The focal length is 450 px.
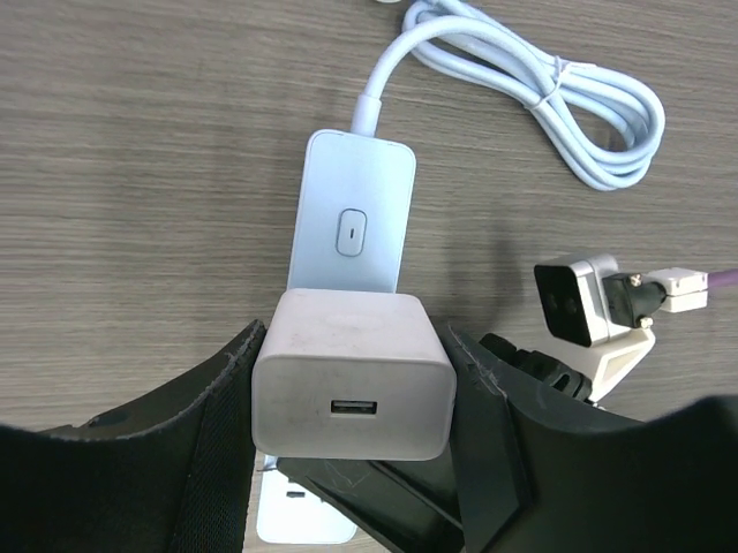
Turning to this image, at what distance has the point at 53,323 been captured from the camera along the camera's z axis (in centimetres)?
22.5

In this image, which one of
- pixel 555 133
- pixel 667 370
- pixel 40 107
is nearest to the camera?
pixel 40 107

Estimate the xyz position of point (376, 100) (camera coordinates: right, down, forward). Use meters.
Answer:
(0.003, -0.071, 0.179)

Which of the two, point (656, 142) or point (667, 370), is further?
point (667, 370)

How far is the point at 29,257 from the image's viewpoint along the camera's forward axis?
22.0 centimetres

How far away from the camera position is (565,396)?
0.088 m

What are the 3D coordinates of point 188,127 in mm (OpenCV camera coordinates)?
(-94, -79, 234)

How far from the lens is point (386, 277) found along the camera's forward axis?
17.7 centimetres

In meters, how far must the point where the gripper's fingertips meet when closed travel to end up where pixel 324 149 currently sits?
0.067

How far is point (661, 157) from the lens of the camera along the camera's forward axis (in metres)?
0.305

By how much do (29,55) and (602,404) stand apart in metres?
0.388

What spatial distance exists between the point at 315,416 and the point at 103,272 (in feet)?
0.568

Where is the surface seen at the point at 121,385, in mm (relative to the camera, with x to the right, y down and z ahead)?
(-130, 56, 235)

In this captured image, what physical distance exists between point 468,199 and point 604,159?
0.091 m

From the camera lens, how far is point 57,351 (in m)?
0.226

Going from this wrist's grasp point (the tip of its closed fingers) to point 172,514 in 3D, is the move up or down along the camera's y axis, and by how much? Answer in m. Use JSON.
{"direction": "down", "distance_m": 0.017}

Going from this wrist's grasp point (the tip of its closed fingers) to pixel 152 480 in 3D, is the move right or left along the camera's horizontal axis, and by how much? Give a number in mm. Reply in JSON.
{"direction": "left", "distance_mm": 26}

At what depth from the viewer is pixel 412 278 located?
0.269 metres

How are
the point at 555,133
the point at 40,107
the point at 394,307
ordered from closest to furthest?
1. the point at 394,307
2. the point at 40,107
3. the point at 555,133

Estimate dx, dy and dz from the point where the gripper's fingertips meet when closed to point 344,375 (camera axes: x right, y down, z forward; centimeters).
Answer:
(-0.3, 0.5, -3.9)

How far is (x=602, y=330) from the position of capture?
0.204 meters

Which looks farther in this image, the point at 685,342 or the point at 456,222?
the point at 685,342

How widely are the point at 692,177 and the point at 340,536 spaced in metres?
0.322

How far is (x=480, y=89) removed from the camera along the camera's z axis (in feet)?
0.886

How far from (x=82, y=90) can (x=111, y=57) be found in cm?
2.2

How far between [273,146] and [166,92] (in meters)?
0.059
